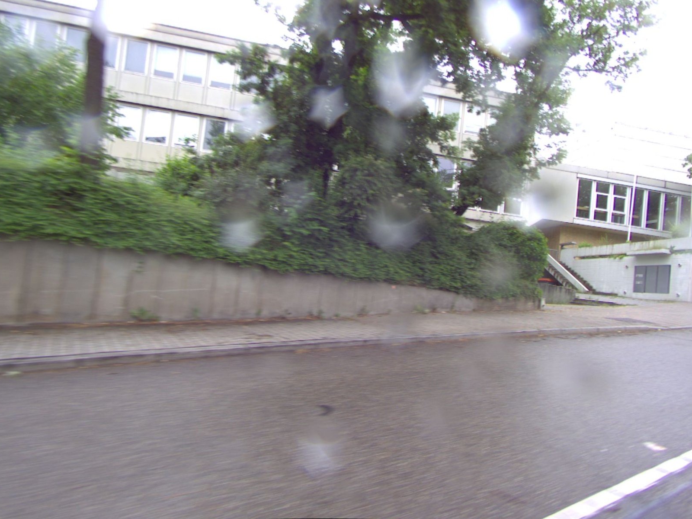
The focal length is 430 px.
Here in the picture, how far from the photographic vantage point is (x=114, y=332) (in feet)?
21.2

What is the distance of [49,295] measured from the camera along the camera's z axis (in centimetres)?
661

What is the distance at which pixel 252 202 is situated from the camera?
347 inches

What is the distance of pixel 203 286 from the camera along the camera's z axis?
7.97 m

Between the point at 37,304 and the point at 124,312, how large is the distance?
4.17 ft

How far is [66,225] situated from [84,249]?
0.47 metres

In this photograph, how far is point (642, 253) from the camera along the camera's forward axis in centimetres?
2571

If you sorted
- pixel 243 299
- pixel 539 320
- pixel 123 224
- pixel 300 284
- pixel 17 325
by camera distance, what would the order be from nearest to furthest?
pixel 17 325 → pixel 123 224 → pixel 243 299 → pixel 300 284 → pixel 539 320

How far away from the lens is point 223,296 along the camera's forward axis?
26.8 ft

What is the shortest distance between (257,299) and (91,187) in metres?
3.61

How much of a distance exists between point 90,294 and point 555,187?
33.3 m

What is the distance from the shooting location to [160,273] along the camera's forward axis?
7.55 metres

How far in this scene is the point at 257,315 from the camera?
8600 mm

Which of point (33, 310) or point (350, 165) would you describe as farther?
point (350, 165)

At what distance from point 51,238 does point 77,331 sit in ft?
4.98

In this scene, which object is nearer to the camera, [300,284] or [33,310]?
[33,310]

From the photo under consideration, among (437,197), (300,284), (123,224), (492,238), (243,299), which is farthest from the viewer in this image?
(492,238)

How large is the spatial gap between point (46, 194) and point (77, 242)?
105cm

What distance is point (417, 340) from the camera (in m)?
7.82

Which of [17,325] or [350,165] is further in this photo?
[350,165]

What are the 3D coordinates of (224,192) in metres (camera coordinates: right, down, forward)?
(-2.47, -1.31, 8.52)

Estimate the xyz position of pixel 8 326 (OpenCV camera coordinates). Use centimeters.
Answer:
(-511, 98, 618)

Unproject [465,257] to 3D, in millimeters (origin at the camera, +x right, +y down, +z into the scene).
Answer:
(3536, -49, 12900)
